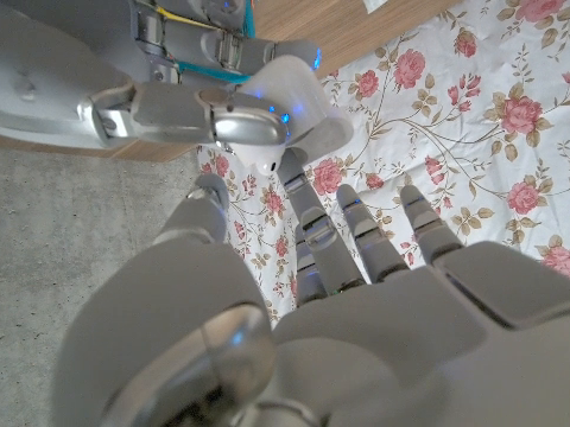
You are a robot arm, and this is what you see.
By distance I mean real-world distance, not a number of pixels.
spatial distance the spot at [105, 187] to the spot at [35, 160]:
150 mm
nearer to lens (the spot at [435, 18] / the spot at [527, 234]):
the spot at [527, 234]
camera-to-spot at [23, 363] distance:
650 mm
estimated 3D distance, the spot at [479, 110] to the spot at [435, 18]:
183 mm
distance from camera to the spot at [543, 31]:
377 mm
measured depth of the spot at [35, 160]:
741 mm
